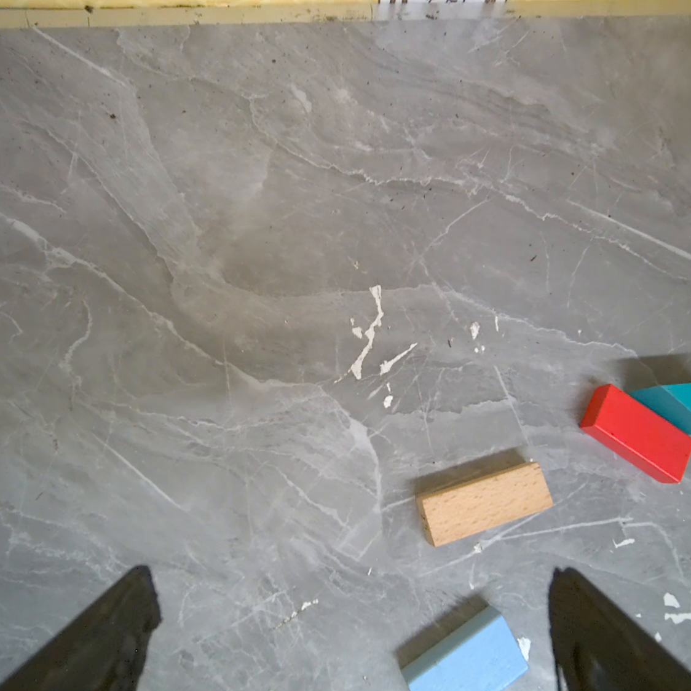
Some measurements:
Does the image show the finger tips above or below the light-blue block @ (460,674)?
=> Above.
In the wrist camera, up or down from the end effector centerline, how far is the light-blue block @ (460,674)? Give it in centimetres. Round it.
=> Down by 14 cm.
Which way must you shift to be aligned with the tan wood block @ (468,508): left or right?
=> Right.
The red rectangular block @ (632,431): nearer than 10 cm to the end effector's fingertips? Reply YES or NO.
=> NO.
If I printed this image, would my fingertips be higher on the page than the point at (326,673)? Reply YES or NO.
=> YES.
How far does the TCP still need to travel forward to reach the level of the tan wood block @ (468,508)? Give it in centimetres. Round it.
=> Approximately 11 cm.
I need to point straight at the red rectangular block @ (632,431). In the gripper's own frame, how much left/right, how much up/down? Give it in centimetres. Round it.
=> Right by 17 cm / down by 6 cm.
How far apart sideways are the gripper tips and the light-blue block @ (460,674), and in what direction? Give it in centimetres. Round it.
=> Right by 6 cm.
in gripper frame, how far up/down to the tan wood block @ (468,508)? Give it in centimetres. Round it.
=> Down by 8 cm.
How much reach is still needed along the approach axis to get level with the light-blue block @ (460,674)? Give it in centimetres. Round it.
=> Approximately 6 cm.
